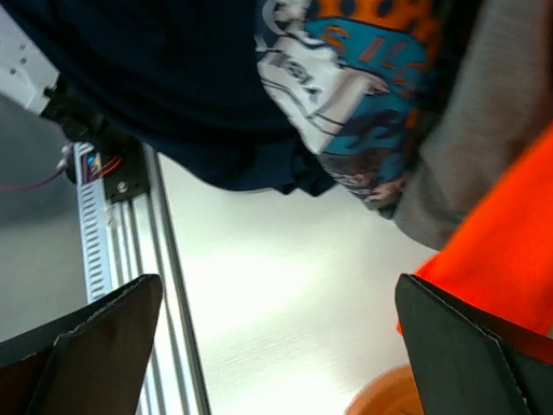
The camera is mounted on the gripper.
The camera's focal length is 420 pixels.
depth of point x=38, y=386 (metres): 0.07
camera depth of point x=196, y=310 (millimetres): 517
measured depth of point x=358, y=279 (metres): 0.48
